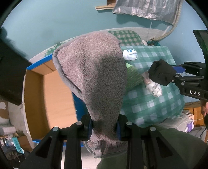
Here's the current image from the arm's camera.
Find the distance between the open cardboard box seen at (51, 93) and the camera.
[a] 32 mm
[b] 68 mm
[c] 144 mm
[d] 306 mm
Answer: [d]
What distance is there between the patterned pale sock seen at (154, 88) and the open cardboard box seen at (51, 93)?
[a] 433 mm
[b] 275 mm
Answer: [a]
Depth-wise, how much farther is the patterned pale sock seen at (154, 88) than pixel (119, 118)?
[a] 171 mm
[b] 277 mm
Answer: [a]
Distance, pixel (42, 134) to pixel (127, 25)?
[a] 1202 mm
[b] 2163 mm
Answer: [a]
Checking: how far is pixel (120, 135) from my camera right now?
[a] 65 mm
[b] 43 mm
[c] 98 mm
[d] 29 mm
Answer: [a]
Let me know the depth of pixel (124, 42).
[a] 762 mm
[b] 105 mm
[c] 394 mm
[d] 203 mm
Answer: [a]
